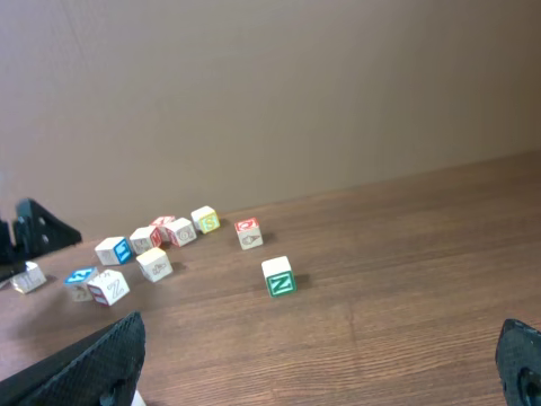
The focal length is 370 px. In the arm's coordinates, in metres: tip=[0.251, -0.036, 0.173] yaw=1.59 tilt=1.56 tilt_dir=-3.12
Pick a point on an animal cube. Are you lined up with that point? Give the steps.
Animal cube: at (107, 287)
Going straight down, the gripper lands: below the picture
Error right in the picture ~ -0.286 m
Error up in the picture ~ 0.276 m
Picture right, in the arm's axes = (cos(yaw), sin(yaw)) = (cos(1.59), sin(1.59)) = (-0.019, 1.000)
Picture up, in the arm's axes = (-sin(yaw), cos(yaw)) = (-1.000, -0.019)
Move = error right * picture right + error up * picture up = -0.286 * (-0.019, 1.000) + 0.276 * (-1.000, -0.019) = (-0.271, -0.291) m
New position = tip + move = (0.251, -0.036) + (-0.271, -0.291) = (-0.020, -0.327) m
Length of the move = sqrt((-0.271)**2 + (-0.291)**2) = 0.398 m
Lined up (within 0.02 m)? 0.398 >= 0.02, so no
